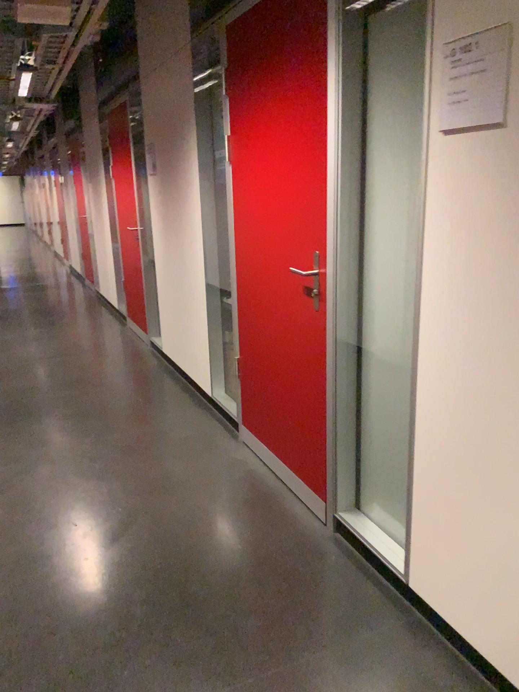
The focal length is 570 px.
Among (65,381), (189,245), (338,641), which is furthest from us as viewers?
(65,381)

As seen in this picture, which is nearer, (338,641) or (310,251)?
(338,641)

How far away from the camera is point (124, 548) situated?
7.47ft

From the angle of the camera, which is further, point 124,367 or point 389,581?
point 124,367

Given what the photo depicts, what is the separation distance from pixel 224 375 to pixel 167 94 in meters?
1.90

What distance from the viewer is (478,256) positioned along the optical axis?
1.42m

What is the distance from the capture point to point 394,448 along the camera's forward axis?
2.05 metres

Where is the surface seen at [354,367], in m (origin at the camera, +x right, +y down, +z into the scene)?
(0.36, 0.11, 2.18)

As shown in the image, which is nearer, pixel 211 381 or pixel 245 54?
pixel 245 54

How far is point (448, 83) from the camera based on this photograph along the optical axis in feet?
4.71

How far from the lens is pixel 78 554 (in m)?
2.25

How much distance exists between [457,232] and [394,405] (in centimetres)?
74

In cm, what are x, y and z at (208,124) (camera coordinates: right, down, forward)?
(-28, -118, 317)

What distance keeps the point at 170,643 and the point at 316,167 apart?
167 cm

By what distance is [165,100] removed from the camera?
12.7ft

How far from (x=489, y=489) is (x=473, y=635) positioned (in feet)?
1.52

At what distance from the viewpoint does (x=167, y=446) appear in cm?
319

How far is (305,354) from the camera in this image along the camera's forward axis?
7.78ft

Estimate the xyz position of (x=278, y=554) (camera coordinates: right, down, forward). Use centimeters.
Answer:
(8, 83, 222)

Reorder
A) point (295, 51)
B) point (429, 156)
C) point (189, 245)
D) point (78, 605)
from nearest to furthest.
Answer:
point (429, 156) → point (78, 605) → point (295, 51) → point (189, 245)

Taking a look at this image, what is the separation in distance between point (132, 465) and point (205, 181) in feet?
5.37

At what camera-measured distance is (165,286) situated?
14.4ft

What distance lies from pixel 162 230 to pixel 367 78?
2.58 metres
